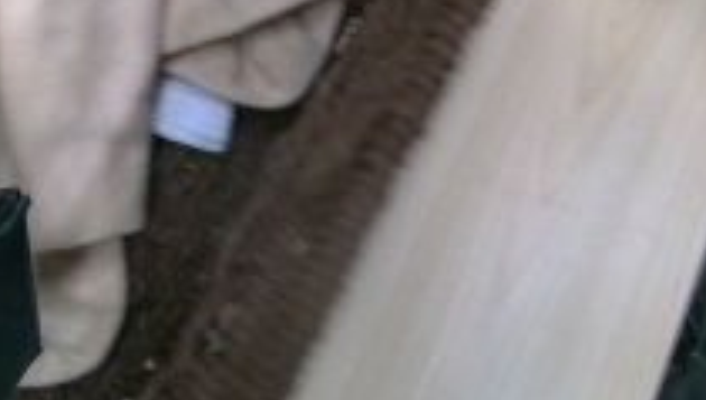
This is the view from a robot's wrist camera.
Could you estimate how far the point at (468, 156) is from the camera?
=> It's roughly 26.9cm from the lens.
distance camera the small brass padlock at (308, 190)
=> This image doesn't seem to have a small brass padlock in it.
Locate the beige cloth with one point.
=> (25, 18)
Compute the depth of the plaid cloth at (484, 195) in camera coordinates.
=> No plaid cloth in view, so I can't say.
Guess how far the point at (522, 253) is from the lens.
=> Looks like 26.9cm.
